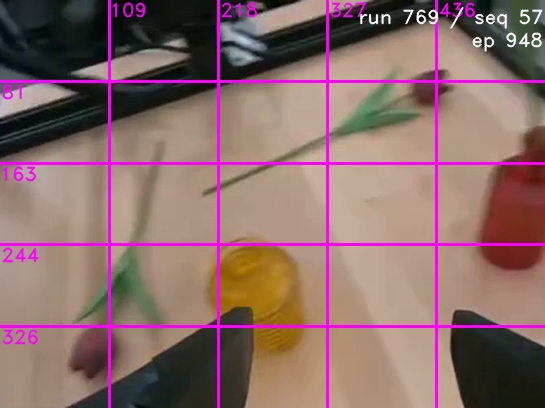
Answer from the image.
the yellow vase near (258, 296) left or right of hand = Left
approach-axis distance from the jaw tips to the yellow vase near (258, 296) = 18.9 centimetres
